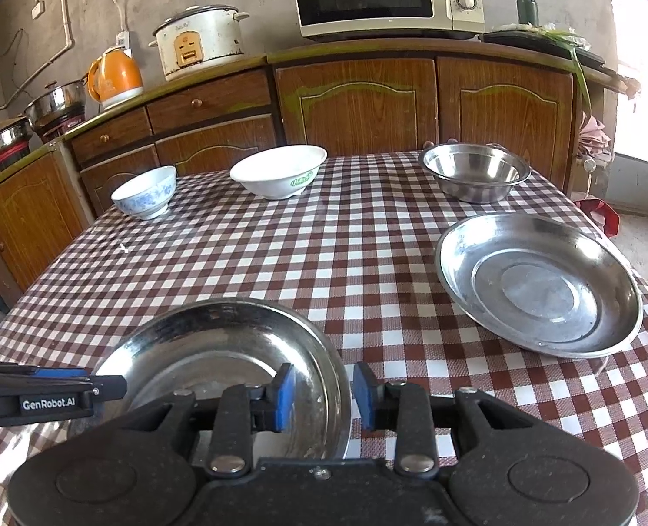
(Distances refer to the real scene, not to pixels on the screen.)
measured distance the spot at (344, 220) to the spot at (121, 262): 12.8 inches.
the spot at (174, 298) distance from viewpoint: 12.6 inches.
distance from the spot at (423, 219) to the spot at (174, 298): 12.0 inches.
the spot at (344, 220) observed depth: 16.0 inches.
